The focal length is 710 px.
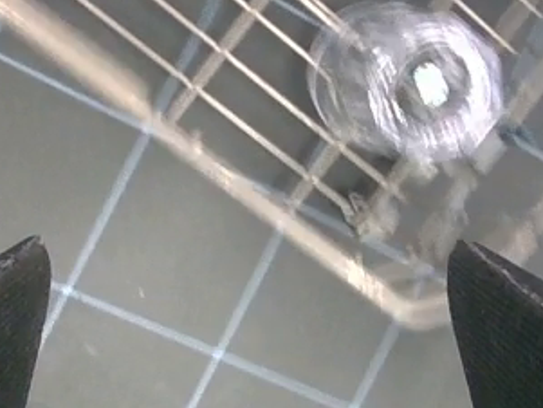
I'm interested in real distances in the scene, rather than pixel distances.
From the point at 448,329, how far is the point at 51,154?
29.2cm

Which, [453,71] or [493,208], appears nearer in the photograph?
[453,71]

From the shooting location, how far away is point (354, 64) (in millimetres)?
356

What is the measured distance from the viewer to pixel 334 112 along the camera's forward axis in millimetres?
391

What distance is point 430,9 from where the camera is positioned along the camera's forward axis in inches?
18.20

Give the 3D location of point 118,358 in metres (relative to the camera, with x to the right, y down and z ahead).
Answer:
(-0.096, 0.096, 0.446)

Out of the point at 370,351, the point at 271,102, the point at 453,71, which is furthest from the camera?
the point at 370,351

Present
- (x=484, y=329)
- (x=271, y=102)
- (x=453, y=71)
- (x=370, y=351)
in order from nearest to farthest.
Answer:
(x=484, y=329), (x=453, y=71), (x=271, y=102), (x=370, y=351)

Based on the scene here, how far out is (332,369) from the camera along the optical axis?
48.3cm

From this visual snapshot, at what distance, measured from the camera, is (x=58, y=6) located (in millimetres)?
406

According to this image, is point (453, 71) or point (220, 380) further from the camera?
point (220, 380)

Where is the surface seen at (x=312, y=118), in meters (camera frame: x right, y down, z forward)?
(0.026, -0.055, 0.449)

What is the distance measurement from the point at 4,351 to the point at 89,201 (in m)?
0.312

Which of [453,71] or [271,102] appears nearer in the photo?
[453,71]

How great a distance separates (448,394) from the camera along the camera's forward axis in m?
0.509

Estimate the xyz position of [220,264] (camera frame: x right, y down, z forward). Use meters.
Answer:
(-0.032, 0.038, 0.453)

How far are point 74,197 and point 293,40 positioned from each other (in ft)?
0.542

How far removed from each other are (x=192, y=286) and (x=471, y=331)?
1.072ft

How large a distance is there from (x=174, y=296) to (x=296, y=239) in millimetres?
87

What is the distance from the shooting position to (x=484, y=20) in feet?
1.552

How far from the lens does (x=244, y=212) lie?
0.452 meters

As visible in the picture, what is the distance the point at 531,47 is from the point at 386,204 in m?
0.158

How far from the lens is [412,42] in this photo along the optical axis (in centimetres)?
32.7
